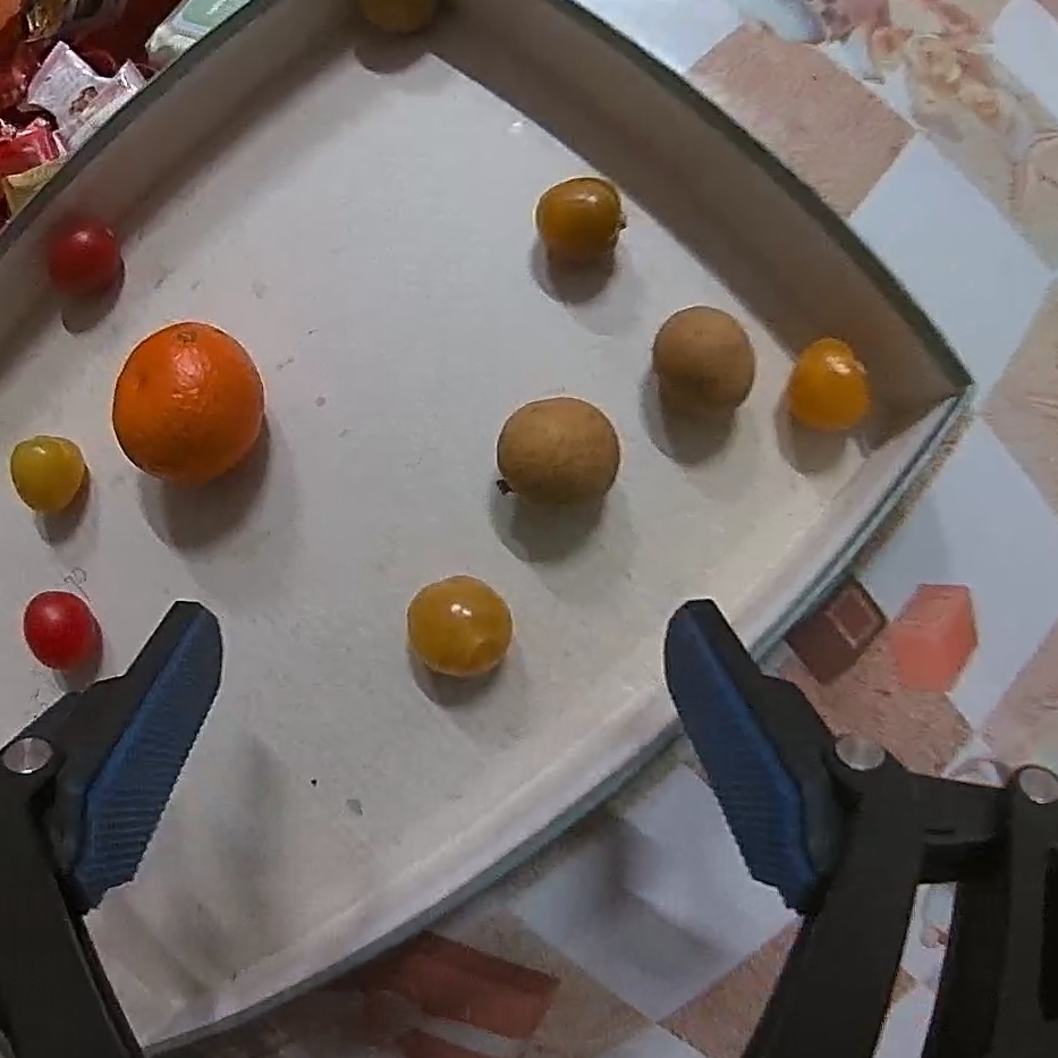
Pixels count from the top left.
[request] Is the brown fruit at (556,447) small enough across to fit a 5 centimetres opening?
Options: Yes | No
[reply] Yes
[request] I'm wondering how far the tray at (329,191) is from the brown fruit at (556,447).
Options: 10.1 centimetres | 15.8 centimetres | 6.4 centimetres | 4.0 centimetres
[reply] 10.1 centimetres
[request] What's the depth of the tray in this frame?
Options: 12.2 centimetres | 7.9 centimetres | 18.8 centimetres
[reply] 18.8 centimetres
[request] distance from camera to the brown fruit at (556,447)?
Options: 24.0 centimetres | 14.5 centimetres
[reply] 14.5 centimetres
